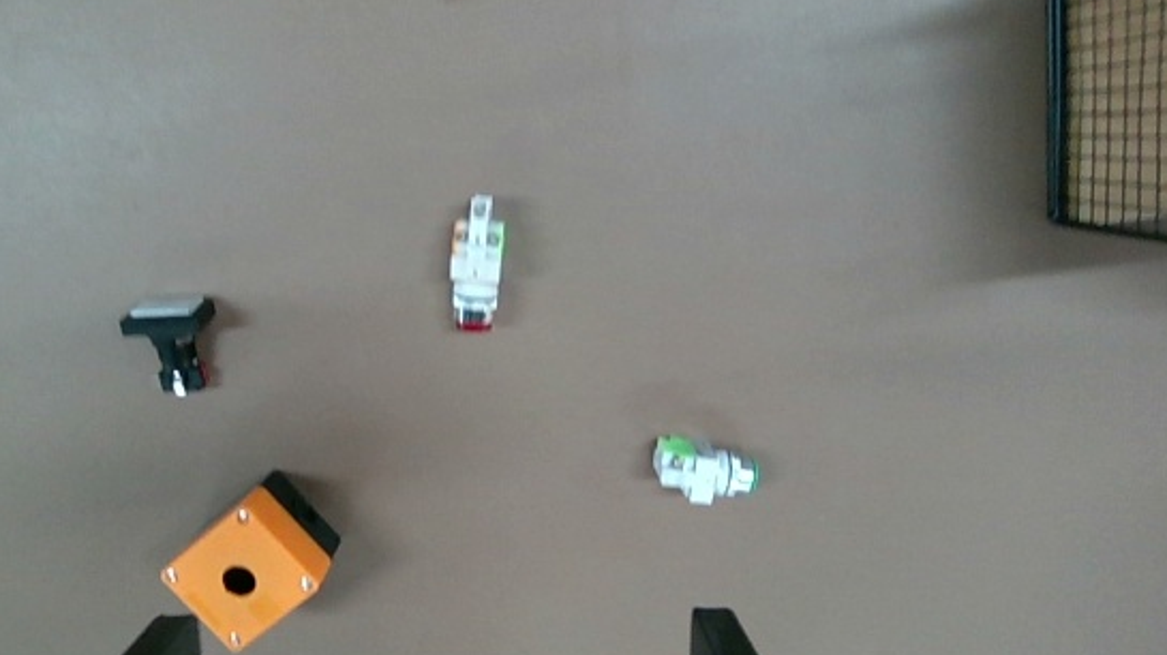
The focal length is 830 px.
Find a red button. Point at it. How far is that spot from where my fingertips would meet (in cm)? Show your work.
Where the fingertips would meet: at (451, 631), depth ≈ 16.4 cm
Red button: at (478, 260), depth ≈ 49.9 cm
Forward = object depth - fingertip depth = 49.9 - 16.4 = 33.5 cm
Right of the fingertips ≈ -0.5 cm
Down from the fingertips ≈ -9.7 cm
Total distance = √(forward² + right² + down²) = √(33.5² + (-0.5)² + (-9.7)²) = 34.9 cm
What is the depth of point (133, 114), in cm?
52.3
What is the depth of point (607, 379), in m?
0.546
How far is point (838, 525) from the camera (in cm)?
55.9
